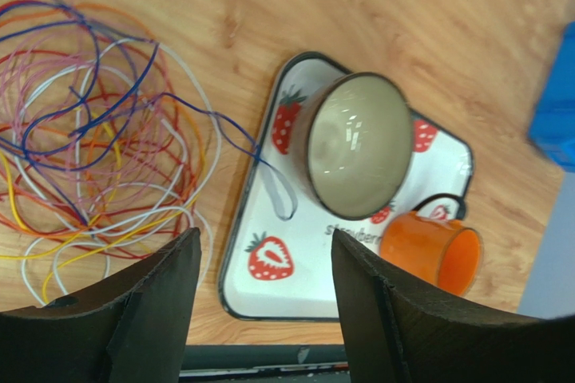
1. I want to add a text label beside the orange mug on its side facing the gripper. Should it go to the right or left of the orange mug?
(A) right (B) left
B
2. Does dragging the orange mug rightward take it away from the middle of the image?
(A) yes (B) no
A
